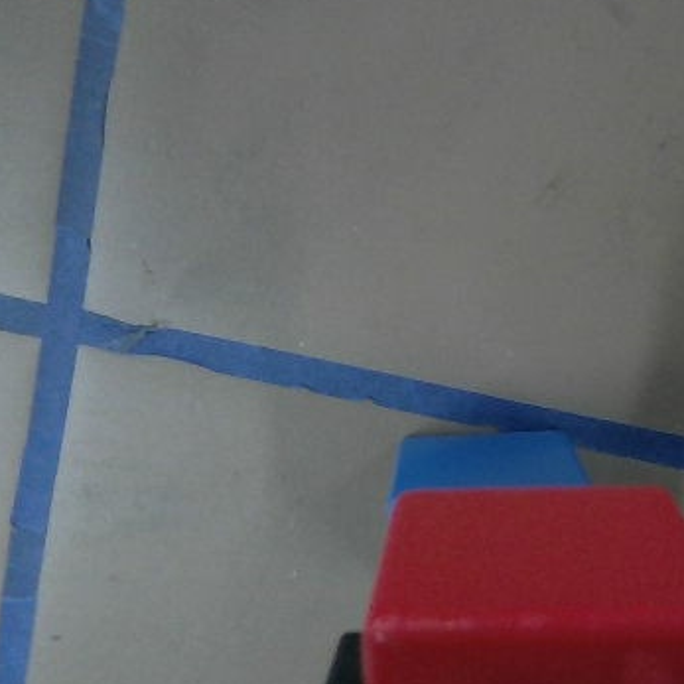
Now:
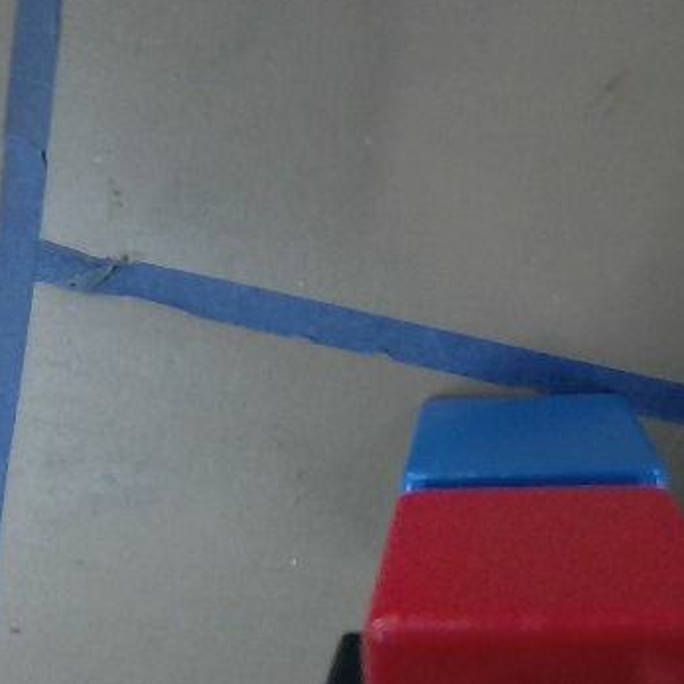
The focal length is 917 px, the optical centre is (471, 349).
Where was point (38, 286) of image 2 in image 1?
[81, 348]
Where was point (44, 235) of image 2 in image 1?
[87, 307]
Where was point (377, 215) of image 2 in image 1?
[363, 288]
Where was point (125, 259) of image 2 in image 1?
[155, 325]
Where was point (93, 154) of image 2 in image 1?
[130, 241]
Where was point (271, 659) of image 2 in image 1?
[274, 657]
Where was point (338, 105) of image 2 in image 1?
[331, 201]
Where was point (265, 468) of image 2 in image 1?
[270, 496]
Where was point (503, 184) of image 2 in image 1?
[466, 263]
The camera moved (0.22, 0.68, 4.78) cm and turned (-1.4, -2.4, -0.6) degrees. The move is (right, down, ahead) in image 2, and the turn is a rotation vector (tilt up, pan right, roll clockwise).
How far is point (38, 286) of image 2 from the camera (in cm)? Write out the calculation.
In image 1: (81, 348)
Lens distortion: small
Without the rotation = (81, 348) rotated by (1.4, 2.4, 0.6) degrees = (126, 322)
Shift in x = 126 - 38 = 88 px
Pixels from centre = 126 - 471 = -345 px
Depth = (focal length × move right - pixels from centre × move ahead) / shift = (917 × 0.22 - (-345) × 4.78) / 88 = (201.74 - (-1649.1)) / 88 = 1850.84 / 88 = 21.0 cm
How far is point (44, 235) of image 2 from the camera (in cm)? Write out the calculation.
In image 1: (87, 307)
Lens distortion: small
Without the rotation = (87, 307) rotated by (1.4, 2.4, 0.6) degrees = (131, 282)
Shift in x = 131 - 44 = 87 px
Pixels from centre = 131 - 471 = -340 px
Depth = (focal length × move right - pixels from centre × move ahead) / shift = (917 × 0.22 - (-340) × 4.78) / 87 = (201.74 - (-1625.2)) / 87 = 1826.94 / 87 = 21.0 cm
